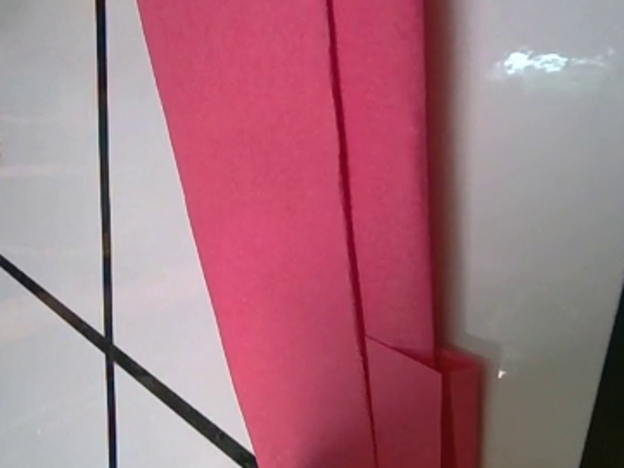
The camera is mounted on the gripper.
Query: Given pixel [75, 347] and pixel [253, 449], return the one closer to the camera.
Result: pixel [253, 449]
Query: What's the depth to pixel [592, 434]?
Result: 6.3 centimeters
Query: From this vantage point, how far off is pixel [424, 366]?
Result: 7.2 centimeters
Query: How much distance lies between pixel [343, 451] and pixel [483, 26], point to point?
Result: 5.1 centimeters
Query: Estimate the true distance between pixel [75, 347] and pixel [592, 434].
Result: 12.3 centimeters
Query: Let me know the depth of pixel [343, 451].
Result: 8.3 centimeters
